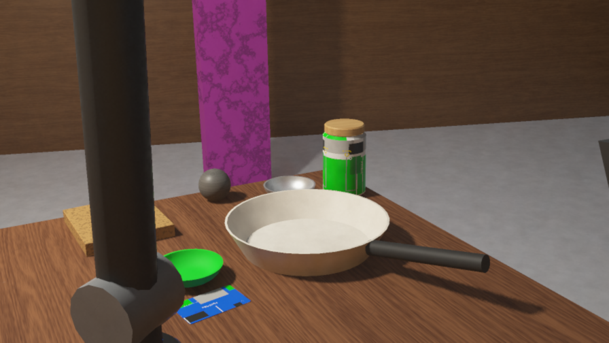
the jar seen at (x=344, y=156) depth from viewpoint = 1120 millimeters
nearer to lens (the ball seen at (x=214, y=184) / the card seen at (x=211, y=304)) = the card
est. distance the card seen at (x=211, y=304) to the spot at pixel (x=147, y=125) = 319 millimeters
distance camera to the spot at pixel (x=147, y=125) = 574 millimeters
